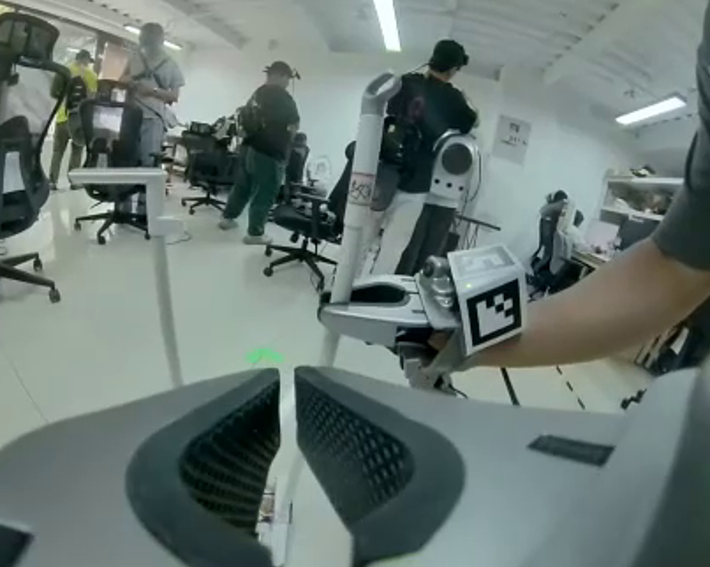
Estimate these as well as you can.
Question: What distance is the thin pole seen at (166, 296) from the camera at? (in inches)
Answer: 12.8in

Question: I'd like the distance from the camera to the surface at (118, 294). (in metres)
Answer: 1.218m

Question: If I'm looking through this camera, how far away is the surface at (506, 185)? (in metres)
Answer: 3.827m

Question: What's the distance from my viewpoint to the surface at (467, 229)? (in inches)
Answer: 144.3in

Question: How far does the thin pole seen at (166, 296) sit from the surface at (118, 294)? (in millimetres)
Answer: 1432mm

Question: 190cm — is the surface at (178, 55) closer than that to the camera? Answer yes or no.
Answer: no

